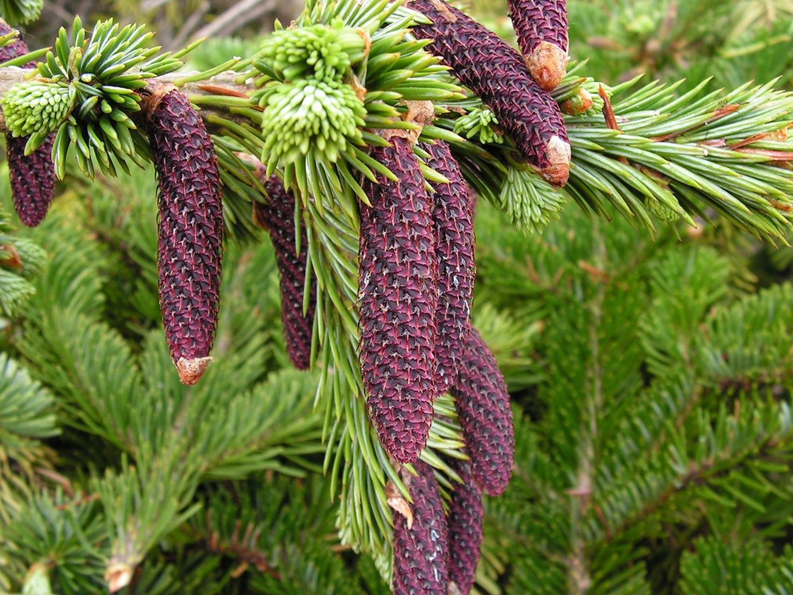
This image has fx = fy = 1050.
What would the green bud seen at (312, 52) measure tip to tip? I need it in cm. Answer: about 2.1 centimetres
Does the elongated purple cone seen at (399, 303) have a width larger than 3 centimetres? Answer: no
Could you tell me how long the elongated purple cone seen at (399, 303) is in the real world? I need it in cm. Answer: about 6.5 centimetres
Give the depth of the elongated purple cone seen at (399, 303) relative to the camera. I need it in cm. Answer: about 20.9 centimetres
